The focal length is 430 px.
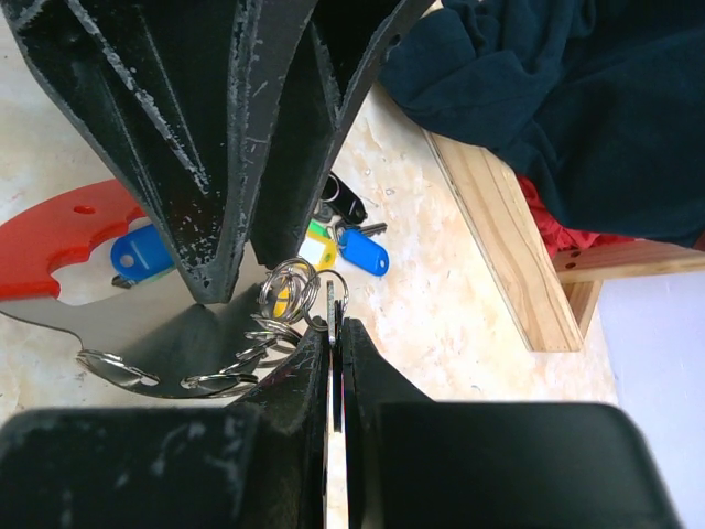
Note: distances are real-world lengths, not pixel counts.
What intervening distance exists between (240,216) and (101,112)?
0.142 feet

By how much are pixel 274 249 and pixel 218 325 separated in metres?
0.031

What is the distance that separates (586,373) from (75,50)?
2.007 feet

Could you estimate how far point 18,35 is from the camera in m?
0.095

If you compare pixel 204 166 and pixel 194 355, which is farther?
pixel 194 355

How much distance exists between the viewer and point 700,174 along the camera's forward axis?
0.292m

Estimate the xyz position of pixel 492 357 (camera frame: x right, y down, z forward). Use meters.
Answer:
(0.130, 0.083, 0.400)

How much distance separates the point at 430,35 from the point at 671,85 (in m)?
0.166

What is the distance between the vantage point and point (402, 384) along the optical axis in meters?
0.087

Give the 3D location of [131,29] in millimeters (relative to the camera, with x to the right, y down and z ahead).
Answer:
(-47, -51, 90)

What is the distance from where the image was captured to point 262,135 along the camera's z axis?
0.097m

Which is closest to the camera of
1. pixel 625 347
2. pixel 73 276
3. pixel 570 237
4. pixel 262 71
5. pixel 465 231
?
pixel 262 71

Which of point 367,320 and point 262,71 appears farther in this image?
point 367,320

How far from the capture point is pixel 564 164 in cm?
35.9

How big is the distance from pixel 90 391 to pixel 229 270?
0.111 m

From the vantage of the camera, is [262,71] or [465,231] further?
[465,231]

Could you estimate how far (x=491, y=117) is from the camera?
12.35 inches

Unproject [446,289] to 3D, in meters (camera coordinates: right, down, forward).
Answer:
(0.079, 0.018, 0.363)

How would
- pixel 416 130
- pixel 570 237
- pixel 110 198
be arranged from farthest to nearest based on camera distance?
pixel 570 237 → pixel 416 130 → pixel 110 198

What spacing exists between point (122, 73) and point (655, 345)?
0.687m

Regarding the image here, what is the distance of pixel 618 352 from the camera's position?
2.014ft

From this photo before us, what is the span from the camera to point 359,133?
0.313 metres

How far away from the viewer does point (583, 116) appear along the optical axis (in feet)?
1.085
